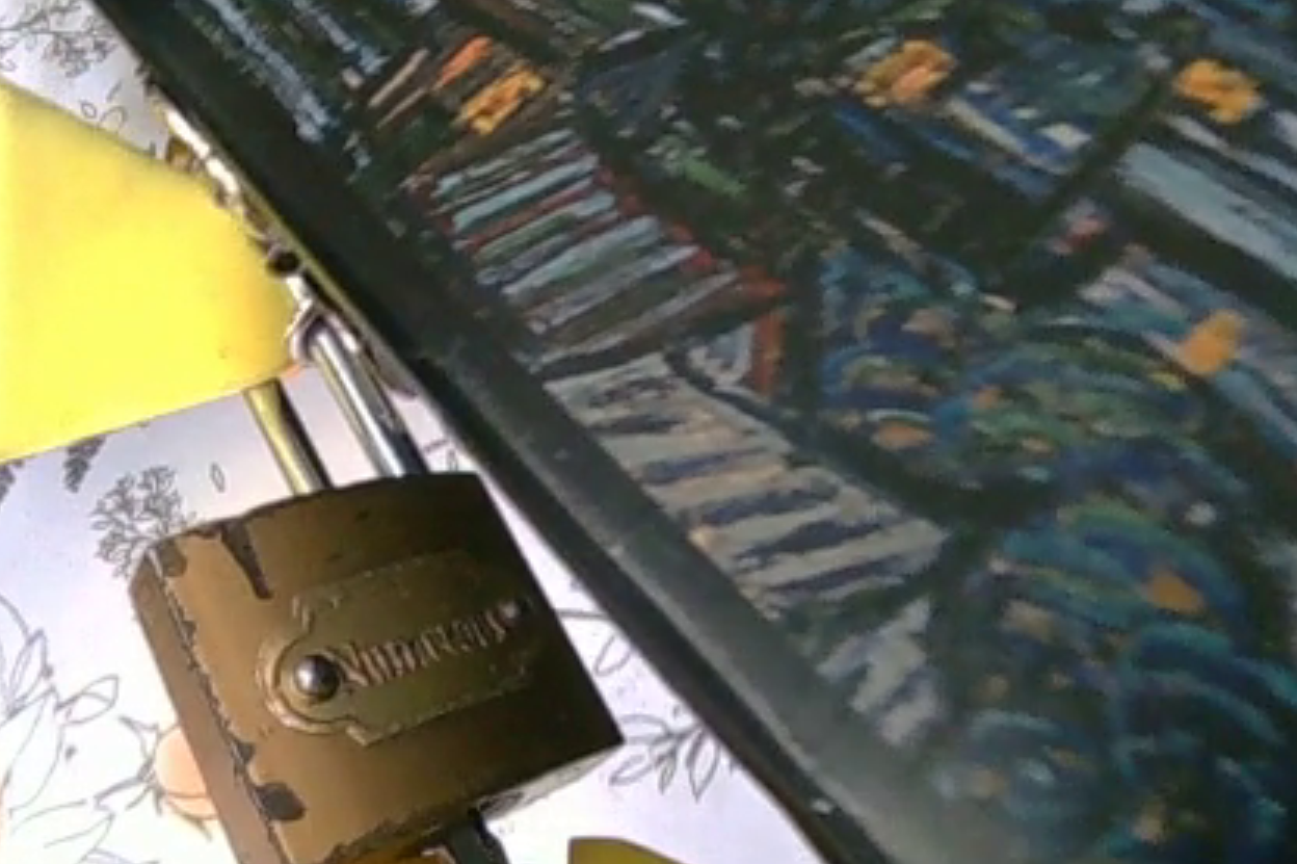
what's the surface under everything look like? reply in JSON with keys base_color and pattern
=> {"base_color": "white", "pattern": "line-drawn leaves and plants"}
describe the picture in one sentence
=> A worn brass padlock hangs by its shackle at the edge of a dark object with a colorful painterly design, with yellow gripper parts at the edges of the view.
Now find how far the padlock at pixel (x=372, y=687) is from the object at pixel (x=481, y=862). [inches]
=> About 0.6 inches
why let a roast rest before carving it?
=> Resting lets the juices settle so less runs out when you slice it.
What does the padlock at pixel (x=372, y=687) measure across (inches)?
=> About 1.2 inches
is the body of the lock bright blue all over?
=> No, the lock body is a brassy brown with dark worn patches.
